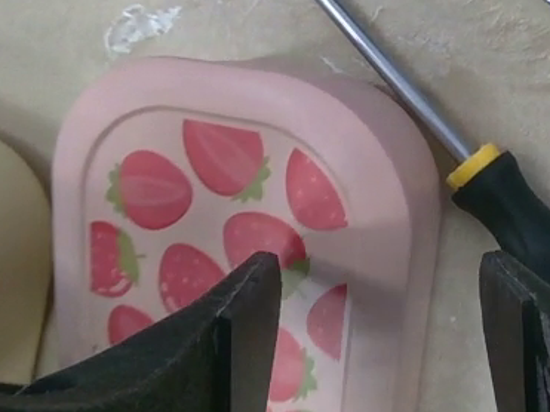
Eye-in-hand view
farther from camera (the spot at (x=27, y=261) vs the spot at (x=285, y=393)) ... The spot at (x=27, y=261)
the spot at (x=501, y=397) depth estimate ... 12.0 centimetres
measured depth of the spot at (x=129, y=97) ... 16.8 centimetres
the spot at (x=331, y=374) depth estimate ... 16.1 centimetres
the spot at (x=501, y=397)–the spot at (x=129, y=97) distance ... 11.2 centimetres
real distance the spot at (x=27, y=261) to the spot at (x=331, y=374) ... 12.8 centimetres
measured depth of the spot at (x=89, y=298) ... 19.0 centimetres
